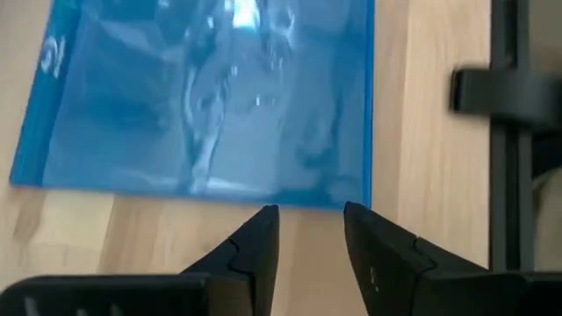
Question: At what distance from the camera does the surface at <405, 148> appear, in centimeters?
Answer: Depth: 14.2 centimeters.

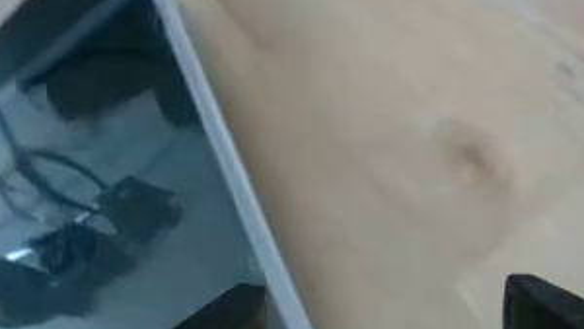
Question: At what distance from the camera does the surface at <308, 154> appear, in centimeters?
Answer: Depth: 18.9 centimeters.

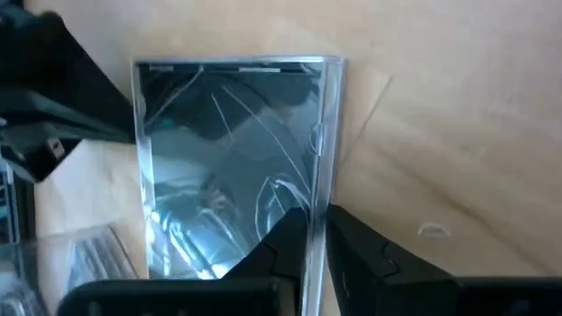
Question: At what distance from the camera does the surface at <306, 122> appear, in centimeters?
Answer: Depth: 11.3 centimeters.

